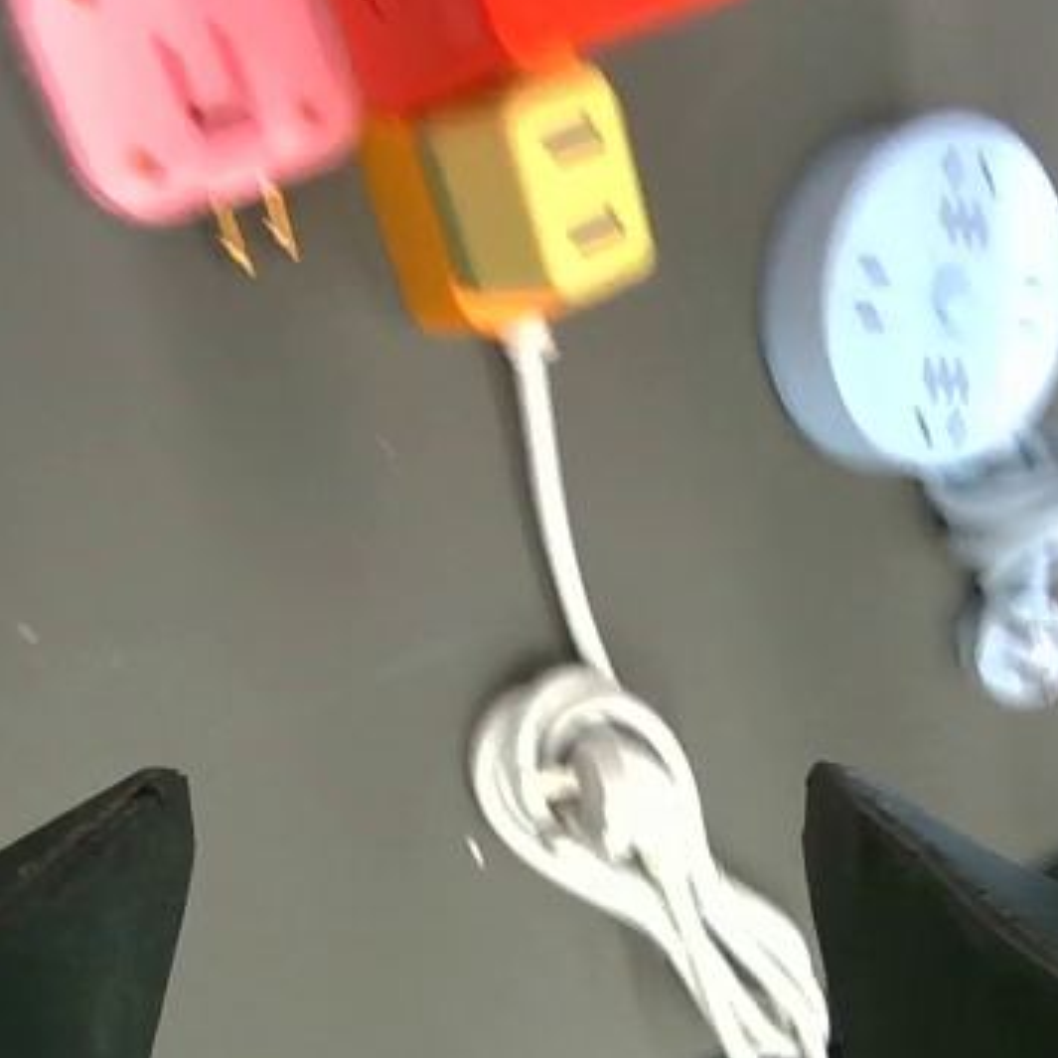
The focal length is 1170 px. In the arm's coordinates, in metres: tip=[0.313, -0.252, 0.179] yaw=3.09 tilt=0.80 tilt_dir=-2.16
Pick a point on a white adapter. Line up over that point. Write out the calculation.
White adapter: pixel (919, 278)
Spot straight below the gripper: (194, 605)
Error right in the picture ≈ 0.206 m
Error up in the picture ≈ 0.084 m
Picture right, in the arm's axes = (cos(yaw), sin(yaw)) = (cos(3.09), sin(3.09)) = (-0.999, 0.052)
Picture up, in the arm's axes = (-sin(yaw), cos(yaw)) = (-0.052, -0.999)
Move = error right × picture right + error up × picture up = 0.206 × (-0.999, 0.052) + 0.084 × (-0.052, -0.999) = (-0.210, -0.073) m
Target = tip + move = (0.313, -0.252) + (-0.210, -0.073) = (0.103, -0.325) m
Length of the move = √((-0.210)² + (-0.073)²) = 0.222 m
Lined up to begin with (within 0.02 m)? 0.222 ≥ 0.02, so no
